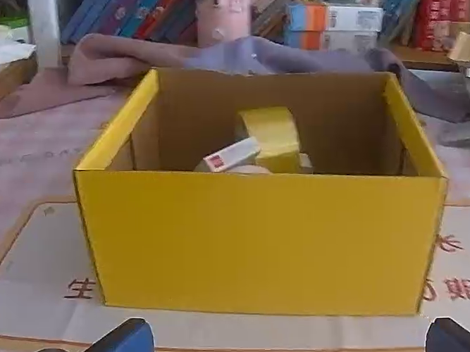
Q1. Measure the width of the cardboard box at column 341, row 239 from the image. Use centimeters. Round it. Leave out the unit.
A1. 24

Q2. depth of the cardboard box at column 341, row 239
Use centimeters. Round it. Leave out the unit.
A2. 34

